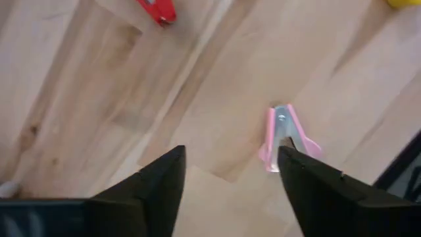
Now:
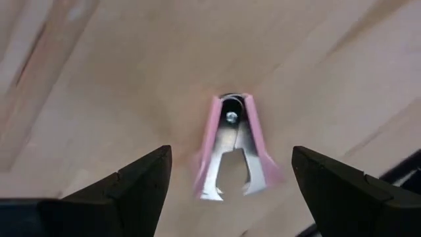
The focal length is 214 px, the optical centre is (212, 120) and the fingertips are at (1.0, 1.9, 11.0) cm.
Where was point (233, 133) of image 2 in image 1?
[283, 127]
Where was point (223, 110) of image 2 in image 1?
[277, 115]
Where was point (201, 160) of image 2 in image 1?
[268, 146]
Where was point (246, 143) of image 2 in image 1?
[293, 133]
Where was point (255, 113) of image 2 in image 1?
[295, 114]
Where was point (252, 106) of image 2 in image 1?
[292, 111]
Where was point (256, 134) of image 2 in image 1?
[298, 127]
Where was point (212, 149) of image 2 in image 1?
[274, 137]
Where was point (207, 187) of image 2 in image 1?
[273, 163]
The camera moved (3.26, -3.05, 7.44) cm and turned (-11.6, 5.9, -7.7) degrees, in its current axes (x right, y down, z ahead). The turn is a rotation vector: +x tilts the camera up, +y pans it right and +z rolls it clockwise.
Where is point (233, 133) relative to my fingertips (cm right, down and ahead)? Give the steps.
Match in image 1: (283, 127)
Lens distortion: small
Without the rotation = (283, 127) rotated by (11.6, -5.9, 7.7) degrees = (261, 92)
Shift in y = 92 - 133 = -41 px
Pixels from centre = 92 - 120 = -28 px
Depth = (focal length * move down - pixels from centre * move ahead) / shift = (214 * (-3.05) - (-28) * 7.44) / (-41) = (-652.7 - (-208.32)) / (-41) = -444.38 / (-41) = 10.8 cm
Right of the camera = (x - centre x) * depth / focal length = (233 - 212) * 10.8 / 214 = 1.1 cm
Down from the camera = (y - centre y) * depth / focal length = (133 - 120) * 10.8 / 214 = 0.7 cm
Offset = (right, down, depth) - fingertips = (1.1, 0.7, 10.8) - (1.0, 1.9, 11.0) = (0.1, -1.2, -0.2) cm
Between the fingers? maybe
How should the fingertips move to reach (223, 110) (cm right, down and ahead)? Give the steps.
Match in image 1: (277, 115)
Lens distortion: small
Without the rotation = (277, 115) rotated by (11.6, -5.9, 7.7) degrees = (258, 79)
Shift in x = 258 - 223 = 35 px
Pixels from centre = 258 - 212 = 46 px
Depth = (focal length * move right - pixels from centre * move ahead) / shift = (214 * 3.26 - 46 * 7.44) / 35 = (697.64 - 342.24) / 35 = 355.4 / 35 = 10.2 cm
Right of the camera = (x - centre x) * depth / focal length = (223 - 212) * 10.2 / 214 = 0.5 cm
Down from the camera = (y - centre y) * depth / focal length = (110 - 120) * 10.2 / 214 = -0.5 cm
Offset = (right, down, depth) - fingertips = (0.5, -0.5, 10.2) - (1.0, 1.9, 11.0) = (-0.5, -2.4, -0.8) cm
Between the fingers? no
